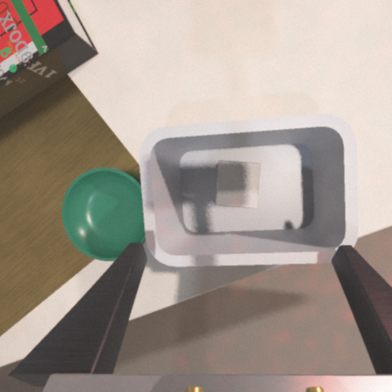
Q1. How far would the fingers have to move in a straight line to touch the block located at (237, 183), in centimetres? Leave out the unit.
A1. 6

